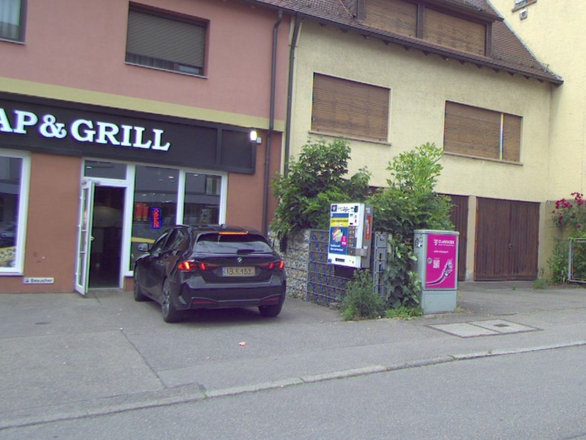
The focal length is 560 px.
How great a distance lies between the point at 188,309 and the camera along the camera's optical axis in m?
9.46

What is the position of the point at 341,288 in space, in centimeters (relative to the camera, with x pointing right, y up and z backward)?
(89, -119, -1013)

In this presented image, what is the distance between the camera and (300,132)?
45.7 ft

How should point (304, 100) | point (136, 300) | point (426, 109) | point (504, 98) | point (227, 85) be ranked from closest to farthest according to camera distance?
point (136, 300)
point (227, 85)
point (304, 100)
point (426, 109)
point (504, 98)

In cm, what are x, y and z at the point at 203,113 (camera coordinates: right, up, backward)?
(-198, 228, -1272)

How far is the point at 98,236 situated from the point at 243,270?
10.1m

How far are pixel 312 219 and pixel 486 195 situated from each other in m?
7.57

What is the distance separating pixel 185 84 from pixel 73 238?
392 centimetres

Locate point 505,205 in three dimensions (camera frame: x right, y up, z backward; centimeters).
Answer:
(661, 42, -1677)

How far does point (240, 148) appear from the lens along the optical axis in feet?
43.3

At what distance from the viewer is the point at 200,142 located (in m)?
12.8

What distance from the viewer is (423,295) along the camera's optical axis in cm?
919

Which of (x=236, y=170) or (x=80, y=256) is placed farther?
(x=236, y=170)

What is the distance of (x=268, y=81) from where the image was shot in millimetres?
13318

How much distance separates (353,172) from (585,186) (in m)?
7.40

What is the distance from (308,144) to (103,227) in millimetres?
7921

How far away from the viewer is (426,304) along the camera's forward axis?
9.24m

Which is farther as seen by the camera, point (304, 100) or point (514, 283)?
point (514, 283)

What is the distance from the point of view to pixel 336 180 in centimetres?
1199

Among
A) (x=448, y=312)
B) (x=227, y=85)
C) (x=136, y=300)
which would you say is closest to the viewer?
(x=448, y=312)

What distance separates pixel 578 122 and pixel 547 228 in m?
3.33

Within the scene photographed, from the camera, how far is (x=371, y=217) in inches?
379

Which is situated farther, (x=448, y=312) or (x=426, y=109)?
(x=426, y=109)
